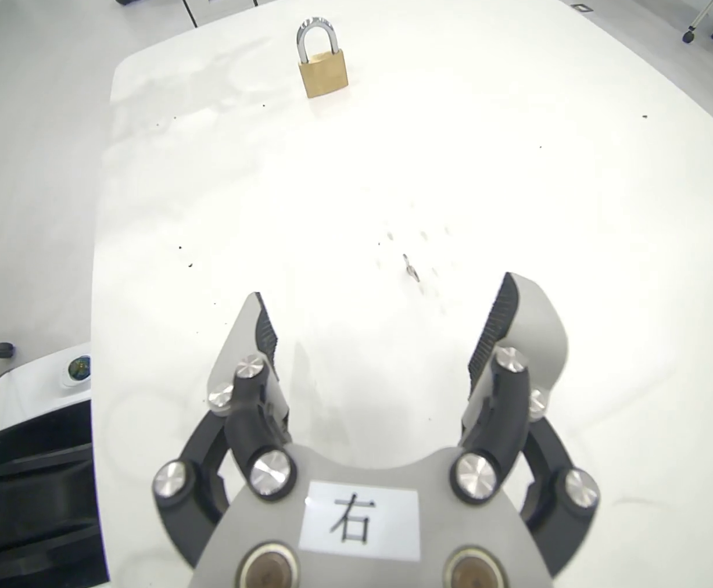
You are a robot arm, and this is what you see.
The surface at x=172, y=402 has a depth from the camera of 7.4 in.
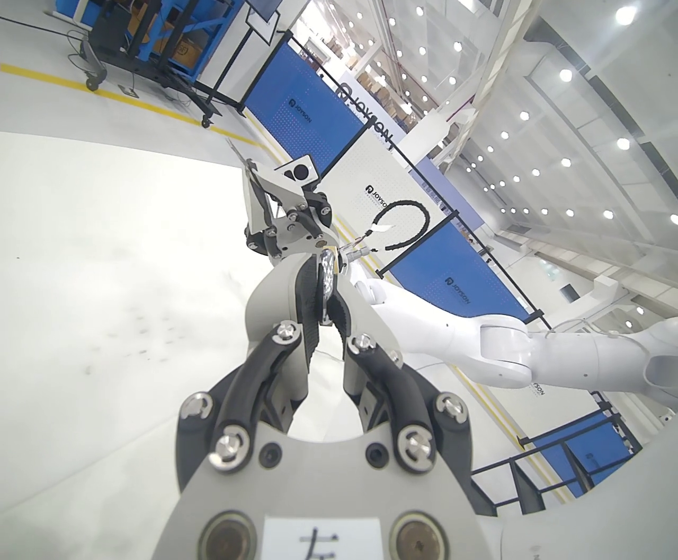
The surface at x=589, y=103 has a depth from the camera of 144.2 in.
